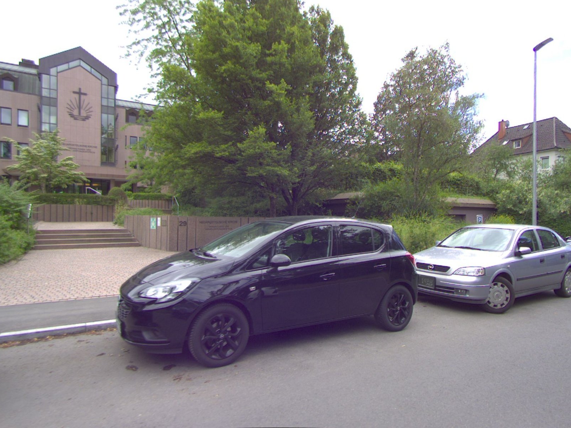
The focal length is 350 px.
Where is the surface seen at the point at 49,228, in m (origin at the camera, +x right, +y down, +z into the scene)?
(-8.83, 0.51, 13.05)

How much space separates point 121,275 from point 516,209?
28796 mm

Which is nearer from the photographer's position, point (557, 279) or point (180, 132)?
point (557, 279)

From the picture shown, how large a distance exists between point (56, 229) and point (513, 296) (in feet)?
47.6

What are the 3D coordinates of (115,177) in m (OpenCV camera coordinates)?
(-21.58, -4.40, 44.24)

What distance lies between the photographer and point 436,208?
19.2 m

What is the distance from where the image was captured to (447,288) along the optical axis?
5.78 meters

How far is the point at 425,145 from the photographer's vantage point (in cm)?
1721

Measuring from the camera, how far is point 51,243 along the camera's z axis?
12.2 metres

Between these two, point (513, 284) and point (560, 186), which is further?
point (560, 186)

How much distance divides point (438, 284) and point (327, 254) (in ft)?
9.27

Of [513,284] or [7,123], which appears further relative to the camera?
[7,123]

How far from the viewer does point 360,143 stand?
61.6 feet

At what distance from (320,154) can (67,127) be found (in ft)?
117

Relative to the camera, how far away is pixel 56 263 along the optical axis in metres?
8.37

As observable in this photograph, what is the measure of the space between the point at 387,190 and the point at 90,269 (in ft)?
51.4

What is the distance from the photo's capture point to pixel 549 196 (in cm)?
2823

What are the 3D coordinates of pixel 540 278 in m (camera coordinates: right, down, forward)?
(4.81, 1.16, 6.68)

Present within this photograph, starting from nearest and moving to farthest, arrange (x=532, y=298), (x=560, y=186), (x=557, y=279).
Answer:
(x=532, y=298) < (x=557, y=279) < (x=560, y=186)

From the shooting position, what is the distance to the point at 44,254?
9.91 m

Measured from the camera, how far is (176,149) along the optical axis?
52.0 feet

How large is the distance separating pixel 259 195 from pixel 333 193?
651 centimetres

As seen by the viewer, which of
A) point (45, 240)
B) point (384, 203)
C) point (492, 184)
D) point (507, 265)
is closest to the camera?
point (507, 265)
